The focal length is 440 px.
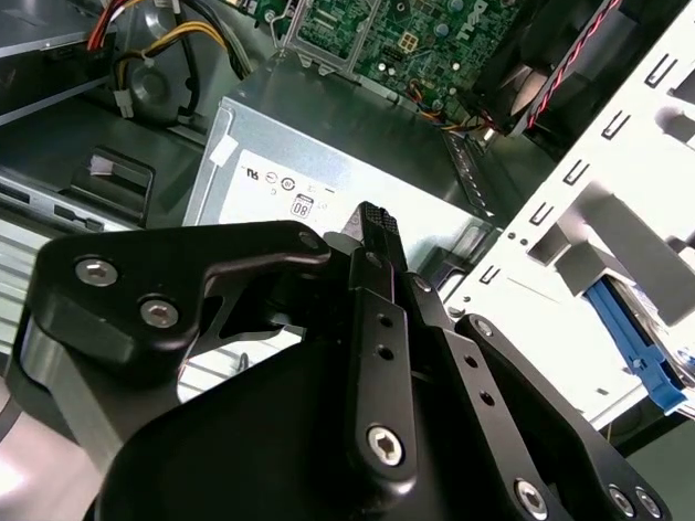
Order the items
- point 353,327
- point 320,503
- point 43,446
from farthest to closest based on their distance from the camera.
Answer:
point 43,446
point 353,327
point 320,503

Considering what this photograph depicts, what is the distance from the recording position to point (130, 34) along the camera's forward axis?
0.306m

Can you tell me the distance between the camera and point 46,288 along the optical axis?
6.6 cm

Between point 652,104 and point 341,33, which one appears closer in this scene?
point 652,104

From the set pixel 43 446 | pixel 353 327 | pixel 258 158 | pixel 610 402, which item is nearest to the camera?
pixel 353 327

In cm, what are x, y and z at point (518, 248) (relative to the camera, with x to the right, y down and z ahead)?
(7.9, -0.5, 20.2)

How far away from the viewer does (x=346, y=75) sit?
296 mm

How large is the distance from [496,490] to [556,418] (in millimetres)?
36

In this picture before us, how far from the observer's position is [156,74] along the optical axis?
0.323 metres

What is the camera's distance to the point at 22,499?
377 mm

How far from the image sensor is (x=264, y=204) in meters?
0.212

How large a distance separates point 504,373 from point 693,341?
0.440 m

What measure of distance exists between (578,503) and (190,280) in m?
0.082

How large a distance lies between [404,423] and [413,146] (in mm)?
212

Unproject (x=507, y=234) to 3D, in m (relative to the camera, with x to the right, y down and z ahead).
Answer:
(0.073, -0.012, 0.198)

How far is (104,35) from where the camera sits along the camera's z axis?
10.54 inches

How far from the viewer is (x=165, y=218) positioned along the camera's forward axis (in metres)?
0.251

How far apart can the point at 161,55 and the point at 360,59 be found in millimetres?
146

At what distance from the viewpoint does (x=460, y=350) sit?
0.095 metres

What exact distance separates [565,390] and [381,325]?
0.502 metres

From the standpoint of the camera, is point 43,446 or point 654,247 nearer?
point 654,247

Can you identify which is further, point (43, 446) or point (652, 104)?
point (43, 446)

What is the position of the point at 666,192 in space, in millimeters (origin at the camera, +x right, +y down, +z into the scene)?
(263, -56, 358)
